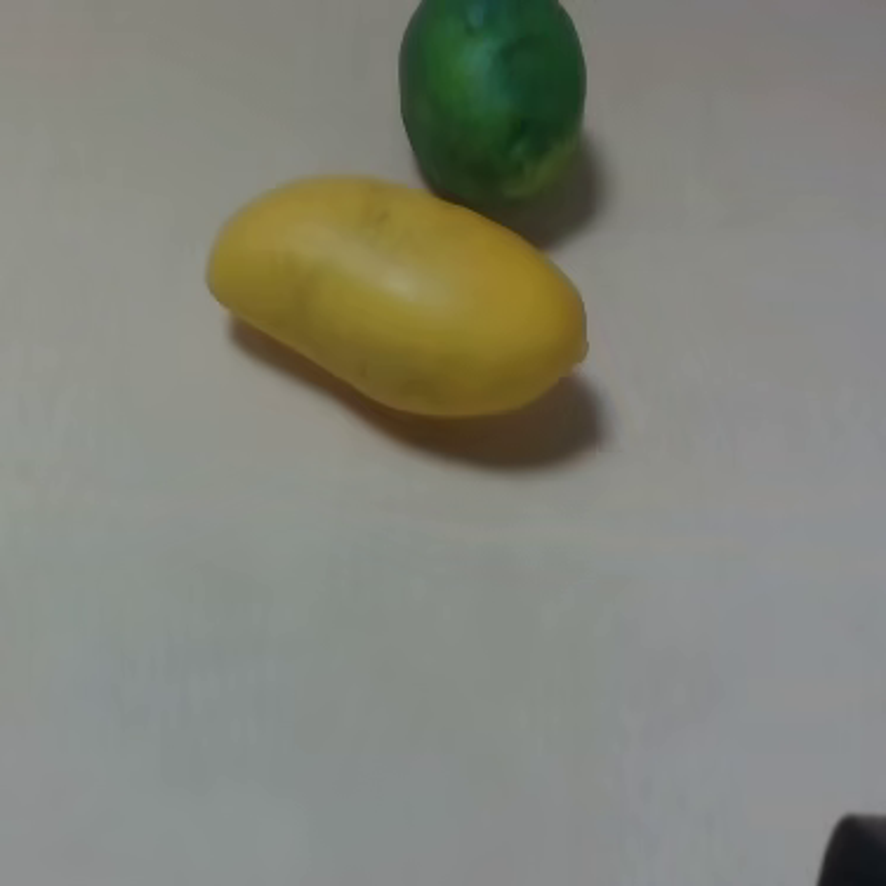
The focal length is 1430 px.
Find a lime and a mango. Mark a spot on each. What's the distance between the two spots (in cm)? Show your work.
Lime: pixel (488, 97), depth ≈ 45.7 cm
Mango: pixel (401, 293), depth ≈ 37.8 cm
Offset across the image ≈ 8.3 cm
Depth offset = 45.7 - 37.8 = 7.9 cm
Straight-line distance = sqrt(offset across the image^2 + depth offset^2) = sqrt(8.3^2 + 7.9^2) = 11.5 cm
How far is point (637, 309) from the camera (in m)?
0.455
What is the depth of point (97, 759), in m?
0.348
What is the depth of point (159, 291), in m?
0.444
